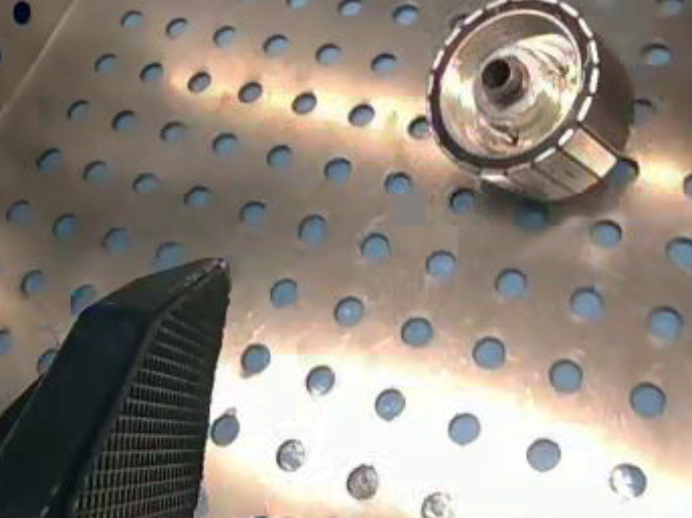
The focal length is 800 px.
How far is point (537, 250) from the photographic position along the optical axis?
0.20 metres

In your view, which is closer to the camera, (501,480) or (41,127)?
(501,480)

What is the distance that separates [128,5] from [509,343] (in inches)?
6.81

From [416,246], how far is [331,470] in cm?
5.9

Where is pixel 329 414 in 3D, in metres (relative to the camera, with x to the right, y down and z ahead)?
(-0.004, 0.038, 0.199)

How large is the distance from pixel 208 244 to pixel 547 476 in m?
0.11

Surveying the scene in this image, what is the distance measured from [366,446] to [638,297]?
7.4cm

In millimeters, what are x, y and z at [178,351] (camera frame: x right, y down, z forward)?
(-17, 10, 85)

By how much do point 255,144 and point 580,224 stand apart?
9.5 cm

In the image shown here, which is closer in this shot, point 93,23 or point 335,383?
point 335,383

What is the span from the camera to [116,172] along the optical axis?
24.1 cm

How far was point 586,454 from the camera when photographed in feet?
0.58

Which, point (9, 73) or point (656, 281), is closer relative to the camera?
point (656, 281)

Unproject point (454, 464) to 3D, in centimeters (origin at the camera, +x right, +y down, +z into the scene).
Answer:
(2.5, 4.7, 18.6)

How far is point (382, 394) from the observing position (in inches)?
7.75

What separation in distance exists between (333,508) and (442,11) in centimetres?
14.2

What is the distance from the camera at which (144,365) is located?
0.248ft

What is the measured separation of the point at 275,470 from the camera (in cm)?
19.8

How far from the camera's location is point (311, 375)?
20.3 centimetres

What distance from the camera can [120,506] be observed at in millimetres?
70

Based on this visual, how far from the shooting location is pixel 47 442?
67 mm
